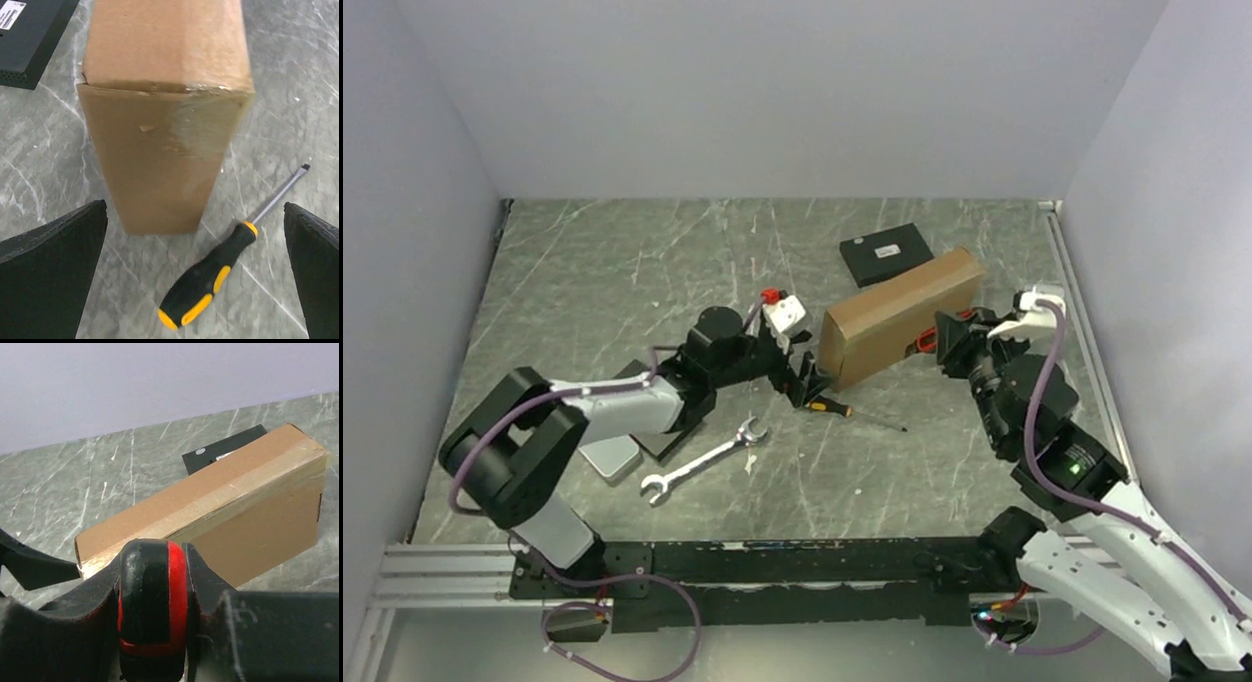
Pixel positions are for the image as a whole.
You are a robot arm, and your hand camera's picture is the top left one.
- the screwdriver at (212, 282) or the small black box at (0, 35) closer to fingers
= screwdriver
